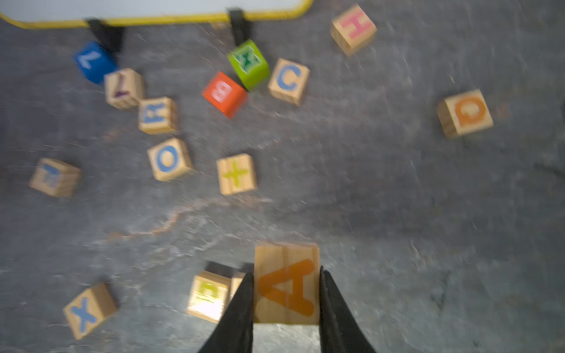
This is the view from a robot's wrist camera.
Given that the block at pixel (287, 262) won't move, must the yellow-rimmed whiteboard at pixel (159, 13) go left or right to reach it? Right
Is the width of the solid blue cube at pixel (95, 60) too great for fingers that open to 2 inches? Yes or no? No
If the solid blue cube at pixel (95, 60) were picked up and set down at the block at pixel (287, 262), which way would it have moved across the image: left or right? Right
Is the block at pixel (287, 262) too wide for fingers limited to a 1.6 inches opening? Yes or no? No
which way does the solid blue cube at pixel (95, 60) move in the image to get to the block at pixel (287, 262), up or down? Down
